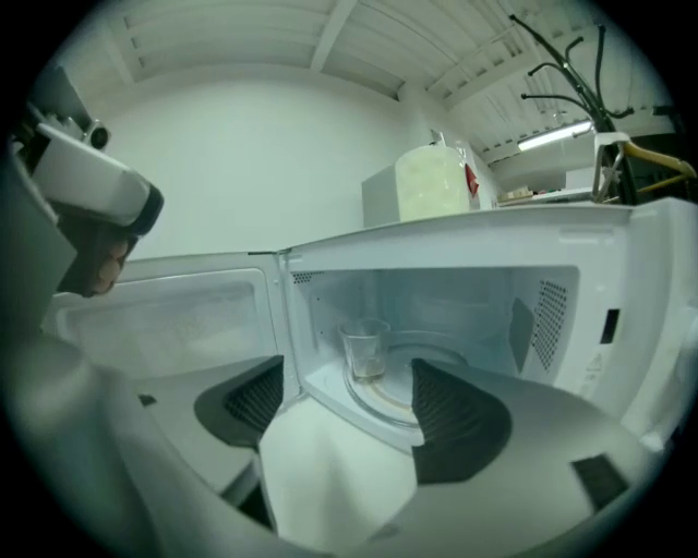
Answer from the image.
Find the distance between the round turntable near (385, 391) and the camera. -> about 20.3cm
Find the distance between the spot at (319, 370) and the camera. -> about 26.5cm
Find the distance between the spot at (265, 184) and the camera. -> about 79.0cm
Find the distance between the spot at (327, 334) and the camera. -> about 29.4cm
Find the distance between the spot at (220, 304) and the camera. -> about 16.9cm
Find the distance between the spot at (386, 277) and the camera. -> about 42.6cm
